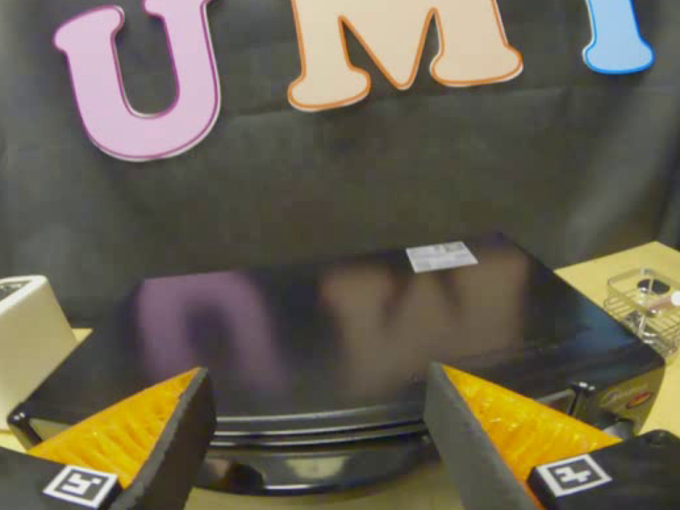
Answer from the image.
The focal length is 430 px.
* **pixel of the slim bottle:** no slim bottle in this image
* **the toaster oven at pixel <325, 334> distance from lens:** 242 mm
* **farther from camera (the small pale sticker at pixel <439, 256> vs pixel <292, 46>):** pixel <292, 46>
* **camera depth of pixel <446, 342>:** 217 mm
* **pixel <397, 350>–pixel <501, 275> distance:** 113 mm
